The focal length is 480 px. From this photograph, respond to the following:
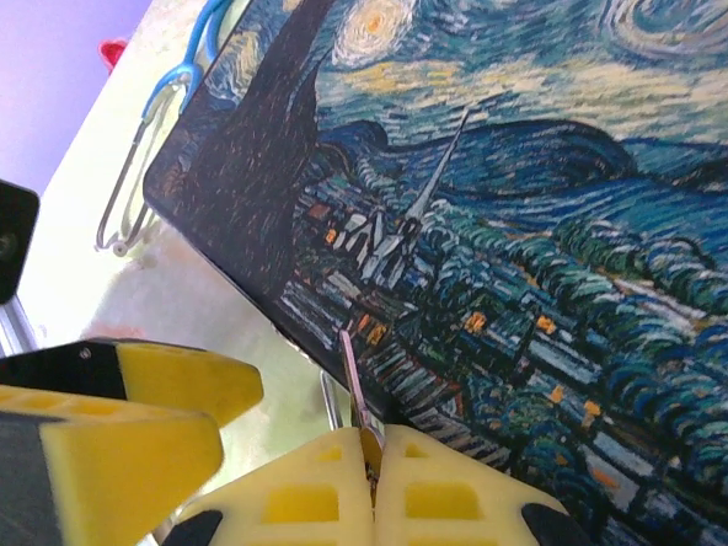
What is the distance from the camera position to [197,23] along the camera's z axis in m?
0.416

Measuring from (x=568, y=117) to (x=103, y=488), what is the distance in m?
0.123

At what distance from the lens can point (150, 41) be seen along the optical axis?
1.673 ft

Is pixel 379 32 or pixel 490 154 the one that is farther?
pixel 379 32

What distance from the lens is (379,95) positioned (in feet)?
0.435

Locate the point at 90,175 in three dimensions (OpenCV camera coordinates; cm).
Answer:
(-27.8, -9.9, 48.0)

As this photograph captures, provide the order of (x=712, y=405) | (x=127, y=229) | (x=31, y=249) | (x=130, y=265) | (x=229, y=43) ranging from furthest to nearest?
1. (x=31, y=249)
2. (x=127, y=229)
3. (x=130, y=265)
4. (x=229, y=43)
5. (x=712, y=405)

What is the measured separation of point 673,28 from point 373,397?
0.093 metres

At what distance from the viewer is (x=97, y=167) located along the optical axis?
1.560 ft

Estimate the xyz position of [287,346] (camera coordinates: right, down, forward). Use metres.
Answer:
(-0.039, 0.037, 0.241)

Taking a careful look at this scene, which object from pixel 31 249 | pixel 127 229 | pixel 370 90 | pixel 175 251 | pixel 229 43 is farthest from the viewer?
pixel 31 249

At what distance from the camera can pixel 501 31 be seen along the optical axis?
0.114 meters

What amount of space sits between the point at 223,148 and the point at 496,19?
10.3 cm

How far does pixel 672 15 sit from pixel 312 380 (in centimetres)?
18.6

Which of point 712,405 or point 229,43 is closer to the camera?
point 712,405

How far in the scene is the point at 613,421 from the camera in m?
0.075

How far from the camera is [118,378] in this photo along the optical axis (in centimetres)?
19.5

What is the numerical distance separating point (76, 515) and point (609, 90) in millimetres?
135

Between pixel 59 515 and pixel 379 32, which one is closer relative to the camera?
pixel 59 515

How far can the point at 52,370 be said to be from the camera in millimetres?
181

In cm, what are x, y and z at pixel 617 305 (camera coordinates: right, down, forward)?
(4.2, 0.5, 8.0)

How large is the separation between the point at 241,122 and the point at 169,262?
0.632 feet

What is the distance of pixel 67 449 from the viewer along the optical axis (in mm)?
96
